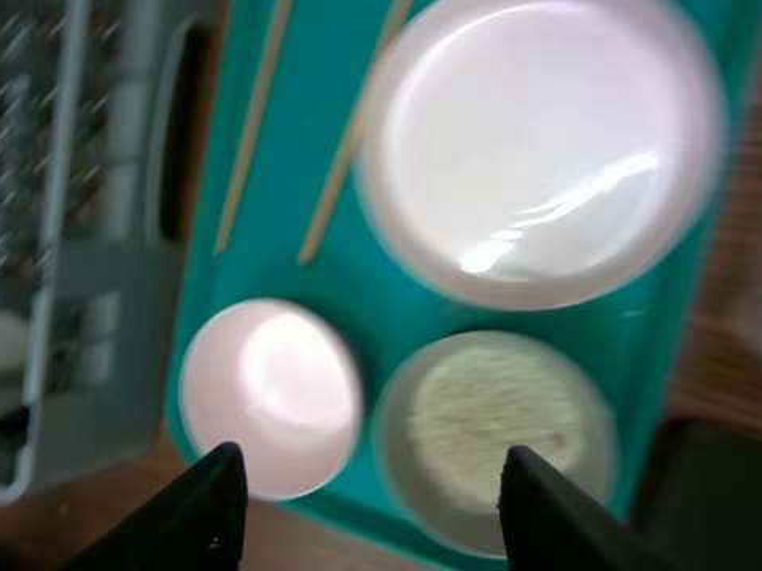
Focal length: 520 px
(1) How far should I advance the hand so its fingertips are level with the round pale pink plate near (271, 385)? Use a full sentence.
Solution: To be level with the round pale pink plate near (271, 385), the gripper must still advance 20.6 centimetres.
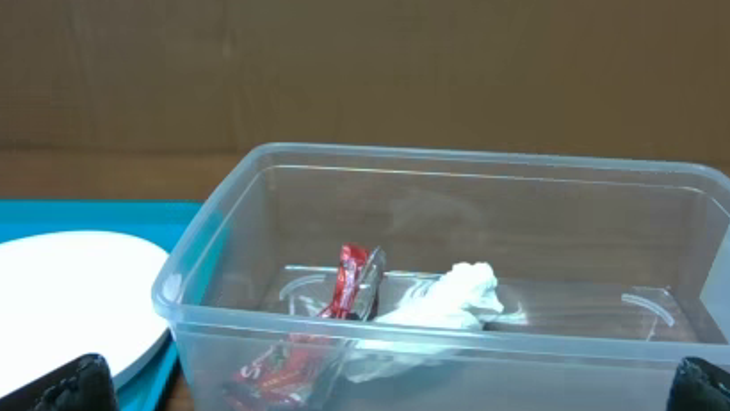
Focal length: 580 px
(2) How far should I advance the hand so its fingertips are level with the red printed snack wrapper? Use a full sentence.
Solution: To be level with the red printed snack wrapper, the gripper must still advance 13.4 centimetres.
